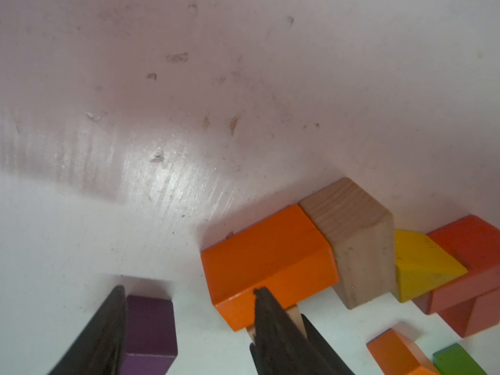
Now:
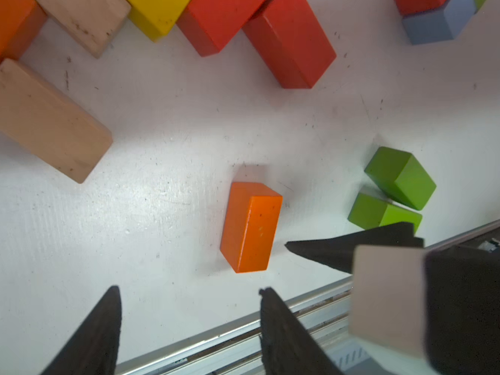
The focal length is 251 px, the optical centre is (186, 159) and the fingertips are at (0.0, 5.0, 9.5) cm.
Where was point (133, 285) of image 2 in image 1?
out of view
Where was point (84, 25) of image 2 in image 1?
[357, 296]
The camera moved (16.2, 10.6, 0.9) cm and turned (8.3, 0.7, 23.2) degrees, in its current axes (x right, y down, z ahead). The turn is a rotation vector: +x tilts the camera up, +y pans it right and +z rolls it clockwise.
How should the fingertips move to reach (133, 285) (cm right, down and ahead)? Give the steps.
Match in image 1: out of view, so can't triangulate
Depth by eye ≈ 19.5 cm
Right of the camera ≈ -4.2 cm
Down from the camera ≈ 9.2 cm
Offset = (right, down, depth) − fingertips = (-4.2, 9.2, 19.5) − (0.0, 5.0, 9.5) = (-4.2, 4.2, 10.0) cm
If I closed now, would that point be between the fingertips? no
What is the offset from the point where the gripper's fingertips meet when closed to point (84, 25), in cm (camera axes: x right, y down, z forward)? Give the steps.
Match in image 1: (357, 296)
Lens distortion: small
Without the rotation = (357, 296) rotated by (-8.3, -0.7, -23.2) degrees = (415, 258)
Disparity in x = 415 − 84 = 331 px
Pixels from centre = 415 − 186 = 229 px
Depth = (focal length × move right − pixels from centre × move ahead) / disparity = (251 × 16.2 − 229 × 0.9) / 331 = (4066.2 − 206.1) / 331 = 3860.1 / 331 = 11.7 cm
Right of the camera ≈ -4.8 cm
Down from the camera ≈ -5.8 cm
Offset = (right, down, depth) − fingertips = (-4.8, -5.8, 11.7) − (0.0, 5.0, 9.5) = (-4.8, -10.8, 2.2) cm
If I closed now, would that point be between the fingertips? no
